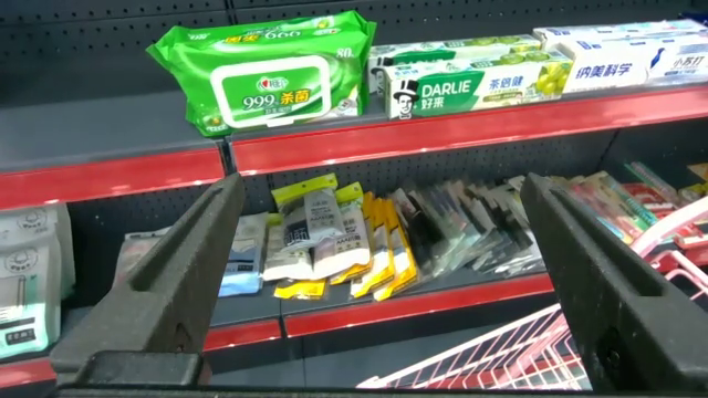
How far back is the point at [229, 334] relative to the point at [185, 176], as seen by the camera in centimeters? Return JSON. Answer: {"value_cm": 34.2}
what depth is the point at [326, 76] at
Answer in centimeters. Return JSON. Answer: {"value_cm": 39.1}
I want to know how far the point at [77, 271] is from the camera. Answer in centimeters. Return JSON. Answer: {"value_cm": 79.0}
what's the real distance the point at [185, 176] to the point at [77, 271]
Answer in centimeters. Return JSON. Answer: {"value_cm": 57.5}
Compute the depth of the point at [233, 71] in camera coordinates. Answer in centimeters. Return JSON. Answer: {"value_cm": 36.6}
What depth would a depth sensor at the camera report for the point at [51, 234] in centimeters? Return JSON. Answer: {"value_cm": 71.9}
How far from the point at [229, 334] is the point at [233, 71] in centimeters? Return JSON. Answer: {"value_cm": 59.7}
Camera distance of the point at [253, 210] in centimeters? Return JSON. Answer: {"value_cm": 89.9}
